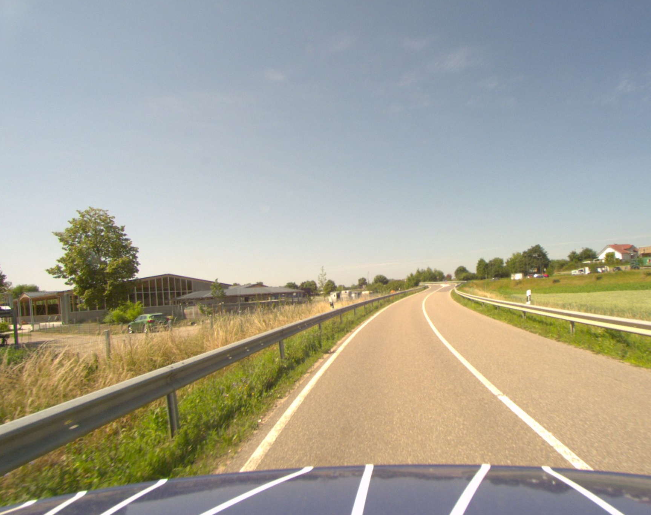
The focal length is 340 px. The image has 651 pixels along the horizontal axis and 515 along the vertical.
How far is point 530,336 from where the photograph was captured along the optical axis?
10.2 meters

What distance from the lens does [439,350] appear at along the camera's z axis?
840cm

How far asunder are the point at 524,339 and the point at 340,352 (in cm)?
579

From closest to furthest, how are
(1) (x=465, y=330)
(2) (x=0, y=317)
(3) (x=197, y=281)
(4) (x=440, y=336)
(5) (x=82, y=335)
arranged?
(4) (x=440, y=336), (1) (x=465, y=330), (2) (x=0, y=317), (5) (x=82, y=335), (3) (x=197, y=281)

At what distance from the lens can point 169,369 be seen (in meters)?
9.24

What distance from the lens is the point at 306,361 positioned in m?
8.24

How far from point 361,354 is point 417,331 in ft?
15.1

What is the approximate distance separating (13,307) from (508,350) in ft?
92.9

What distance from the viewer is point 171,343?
919 cm

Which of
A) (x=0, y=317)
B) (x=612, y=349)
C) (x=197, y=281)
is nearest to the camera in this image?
(x=612, y=349)

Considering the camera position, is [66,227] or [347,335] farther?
[66,227]

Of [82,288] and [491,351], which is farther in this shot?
[82,288]

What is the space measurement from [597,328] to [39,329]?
185 ft

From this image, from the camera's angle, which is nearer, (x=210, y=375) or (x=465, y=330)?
(x=210, y=375)

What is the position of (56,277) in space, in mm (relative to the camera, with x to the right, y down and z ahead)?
(-31826, 2668, 46374)

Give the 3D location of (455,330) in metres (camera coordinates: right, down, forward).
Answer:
(4.92, 2.73, 12.13)

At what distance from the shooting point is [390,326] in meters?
14.3

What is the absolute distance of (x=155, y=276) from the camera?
217 feet

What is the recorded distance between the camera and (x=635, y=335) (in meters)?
6.25

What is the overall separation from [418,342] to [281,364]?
14.5 ft

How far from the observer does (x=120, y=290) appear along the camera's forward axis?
150 feet

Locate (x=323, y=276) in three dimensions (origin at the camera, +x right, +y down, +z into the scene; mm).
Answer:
(150, 2019, 35762)

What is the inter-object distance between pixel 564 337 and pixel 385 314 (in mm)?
12262
